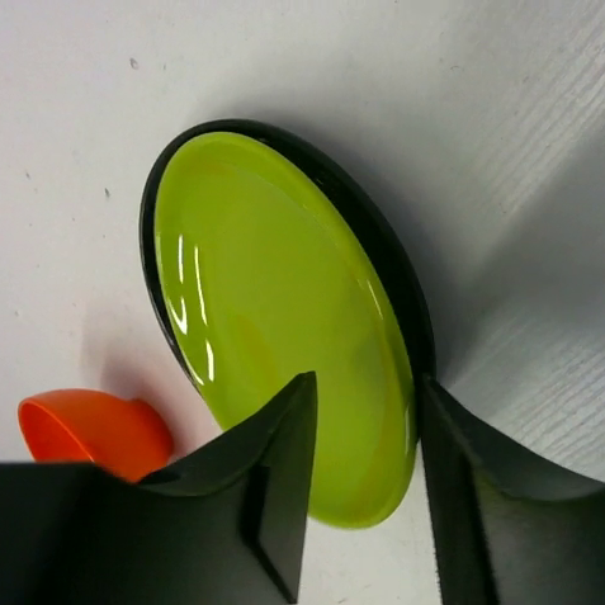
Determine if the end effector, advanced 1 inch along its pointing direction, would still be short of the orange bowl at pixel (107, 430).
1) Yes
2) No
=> 1)
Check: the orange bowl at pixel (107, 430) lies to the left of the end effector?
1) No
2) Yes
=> 2)
